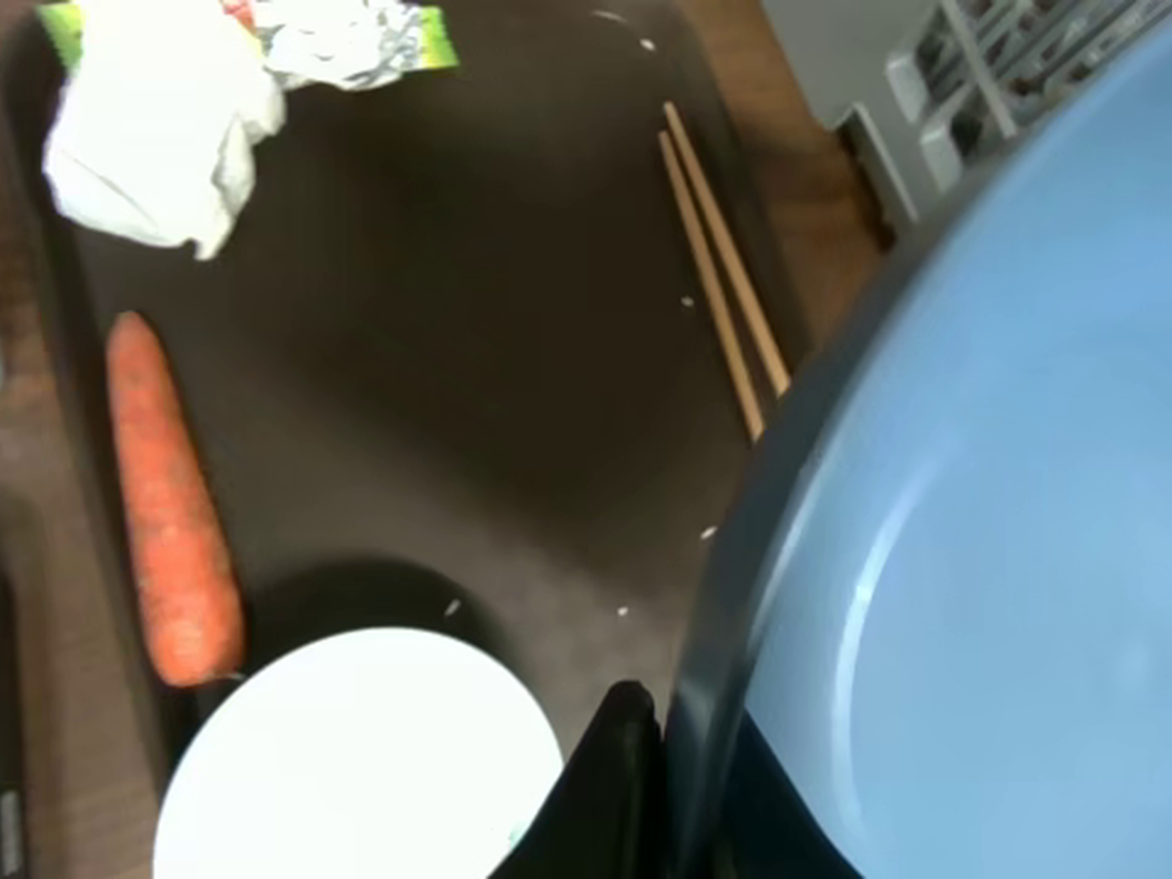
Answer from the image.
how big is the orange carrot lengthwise About 13.5 cm
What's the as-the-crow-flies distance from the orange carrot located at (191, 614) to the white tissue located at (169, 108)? About 19.0 cm
